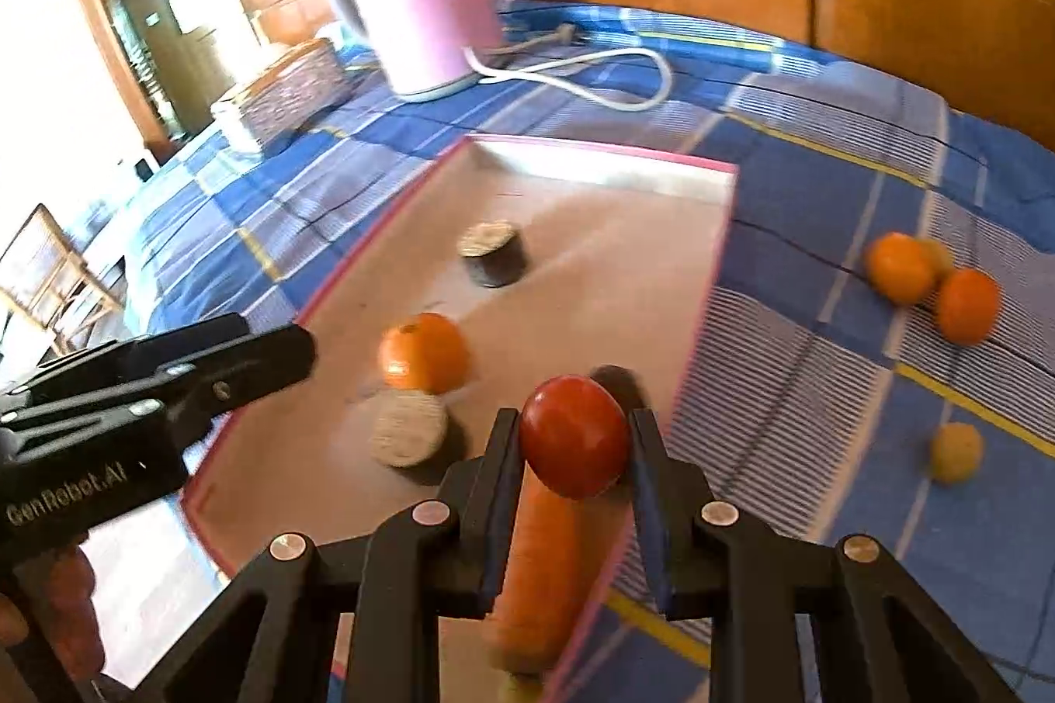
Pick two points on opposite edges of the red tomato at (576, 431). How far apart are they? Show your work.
Physical span ≈ 3.0 cm
Edge pixels: (576, 375), (576, 500)
Apparent span = 500 - 375 = 125 px
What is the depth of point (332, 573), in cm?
6.4
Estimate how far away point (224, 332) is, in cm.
15.4
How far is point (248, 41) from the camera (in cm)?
227.7
